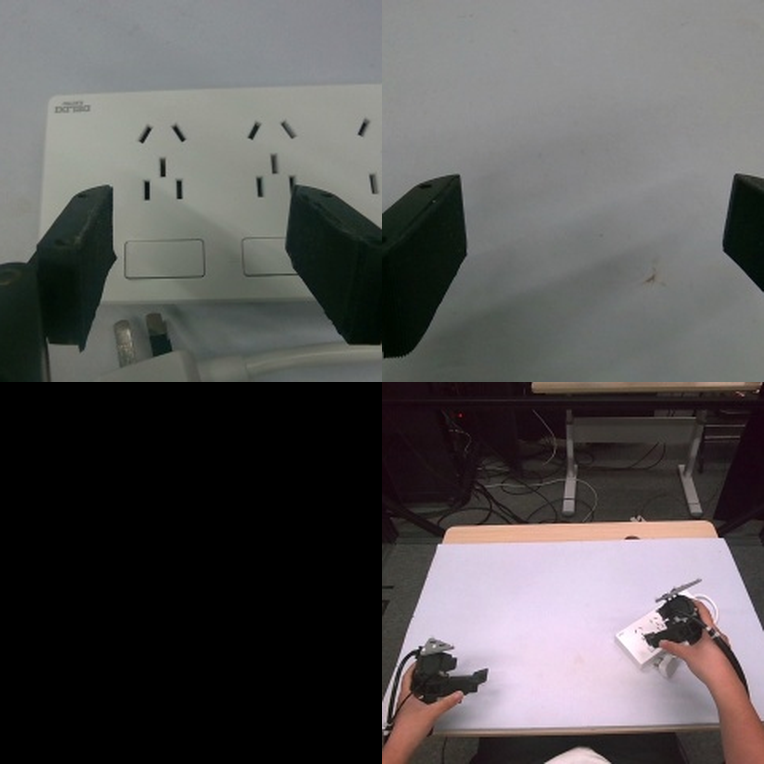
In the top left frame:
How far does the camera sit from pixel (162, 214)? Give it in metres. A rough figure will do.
The z-distance from the camera to pixel (162, 214) is 0.13 metres.
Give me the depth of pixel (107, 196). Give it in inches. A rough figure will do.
From where the picture was taken, pixel (107, 196) is about 4 inches away.
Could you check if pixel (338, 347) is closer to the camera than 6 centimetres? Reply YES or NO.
NO.
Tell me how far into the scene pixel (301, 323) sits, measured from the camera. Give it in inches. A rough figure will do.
From where the picture was taken, pixel (301, 323) is about 6 inches away.
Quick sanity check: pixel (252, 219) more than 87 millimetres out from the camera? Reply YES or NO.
YES.
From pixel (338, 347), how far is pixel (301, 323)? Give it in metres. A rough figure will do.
The direct distance between pixel (338, 347) and pixel (301, 323) works out to 0.02 metres.
